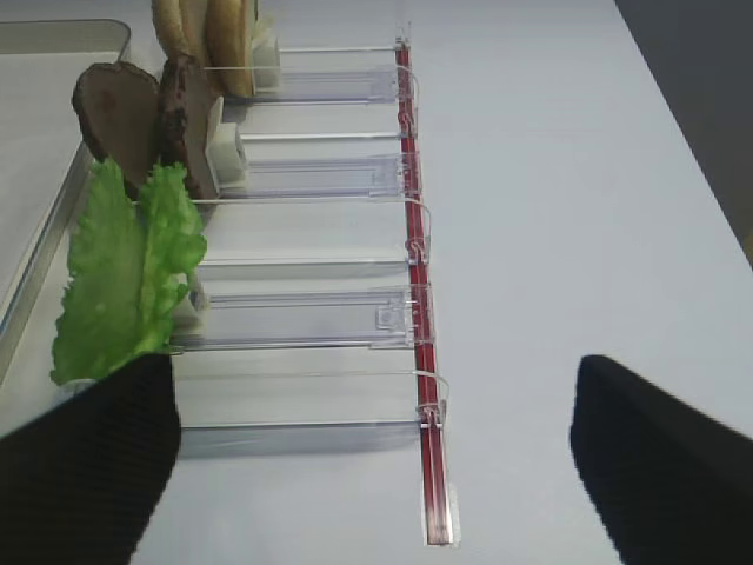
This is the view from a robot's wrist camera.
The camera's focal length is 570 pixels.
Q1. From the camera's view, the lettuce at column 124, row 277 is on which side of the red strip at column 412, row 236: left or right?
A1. Left

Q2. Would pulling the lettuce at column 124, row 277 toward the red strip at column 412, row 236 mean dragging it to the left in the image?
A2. No

